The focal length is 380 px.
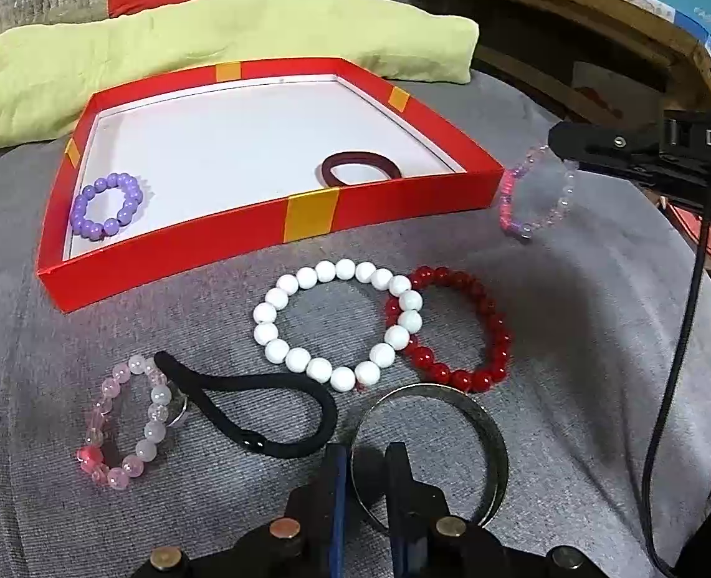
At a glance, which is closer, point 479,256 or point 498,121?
point 479,256

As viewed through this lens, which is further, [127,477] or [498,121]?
[498,121]

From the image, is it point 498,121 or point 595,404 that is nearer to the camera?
point 595,404

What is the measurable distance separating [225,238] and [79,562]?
151mm

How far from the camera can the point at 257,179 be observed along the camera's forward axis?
0.22 metres

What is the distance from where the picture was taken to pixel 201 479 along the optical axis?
0.368ft

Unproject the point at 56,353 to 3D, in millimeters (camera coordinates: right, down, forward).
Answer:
(-137, 22, 134)

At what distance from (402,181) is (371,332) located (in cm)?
8.4

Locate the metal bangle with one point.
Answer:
[488,428]

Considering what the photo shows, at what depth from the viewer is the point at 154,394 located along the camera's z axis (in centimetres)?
12.6

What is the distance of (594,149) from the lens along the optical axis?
141 millimetres

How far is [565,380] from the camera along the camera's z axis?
16.2cm

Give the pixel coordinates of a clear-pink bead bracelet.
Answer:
[538,194]

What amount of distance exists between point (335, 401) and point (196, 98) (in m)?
0.33

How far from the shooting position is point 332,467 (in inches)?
3.87

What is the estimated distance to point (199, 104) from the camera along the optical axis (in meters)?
0.31

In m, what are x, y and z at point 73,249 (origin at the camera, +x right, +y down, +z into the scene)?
(-0.157, -0.030, 0.172)

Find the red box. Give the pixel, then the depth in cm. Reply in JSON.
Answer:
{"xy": [248, 240], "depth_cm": 18.1}

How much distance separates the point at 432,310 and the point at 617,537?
14.1cm

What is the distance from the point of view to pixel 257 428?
0.13 m
